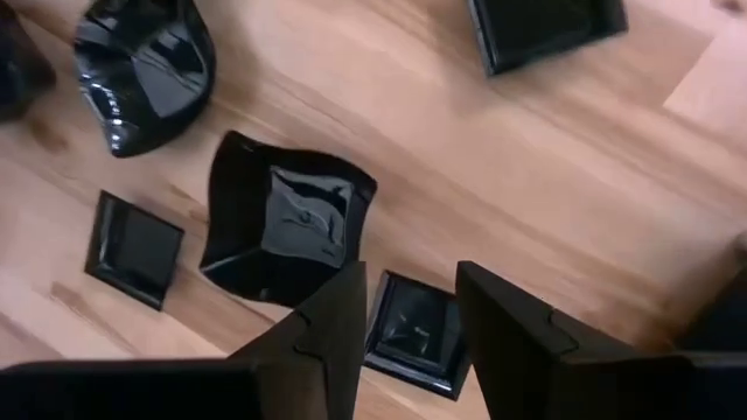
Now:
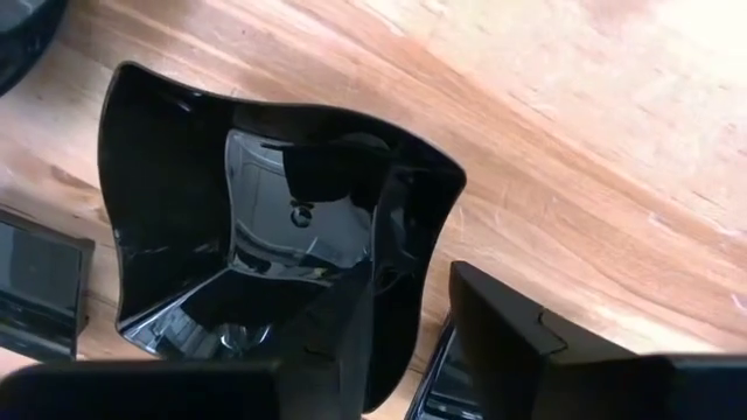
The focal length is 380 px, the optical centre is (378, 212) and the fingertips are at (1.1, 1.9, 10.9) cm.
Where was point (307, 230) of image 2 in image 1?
[307, 221]
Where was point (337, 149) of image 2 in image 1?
[320, 172]
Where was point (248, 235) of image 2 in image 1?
[274, 228]
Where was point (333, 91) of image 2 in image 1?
[320, 143]
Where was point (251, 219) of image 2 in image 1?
[278, 218]
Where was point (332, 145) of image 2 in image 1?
[318, 173]
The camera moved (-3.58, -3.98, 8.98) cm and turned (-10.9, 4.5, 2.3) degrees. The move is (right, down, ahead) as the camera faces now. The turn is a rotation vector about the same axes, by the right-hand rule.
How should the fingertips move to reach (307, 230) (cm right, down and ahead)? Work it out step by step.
Same point in image 1: (307, 221)
Lens distortion: small
Corrected for the turn = (307, 221) rotated by (10.9, -4.5, -2.3) degrees = (273, 151)
Disparity in y = 151 - 230 = -79 px
Pixels from centre = 151 - 212 = -61 px
Depth = (focal length · move down - pixels from centre · move ahead) / disparity = (380 · (-3.98) - (-61) · 8.98) / (-79) = (-1512.4 - (-547.78)) / (-79) = -964.62 / (-79) = 12.2 cm
Right of the camera = (x - centre x) · depth / focal length = (307 - 378) · 12.2 / 380 = -2.3 cm
Down from the camera = (y - centre y) · depth / focal length = (230 - 212) · 12.2 / 380 = 0.6 cm
Offset = (right, down, depth) - fingertips = (-2.3, 0.6, 12.2) - (1.1, 1.9, 10.9) = (-3.4, -1.3, 1.3) cm
Between the fingers? no
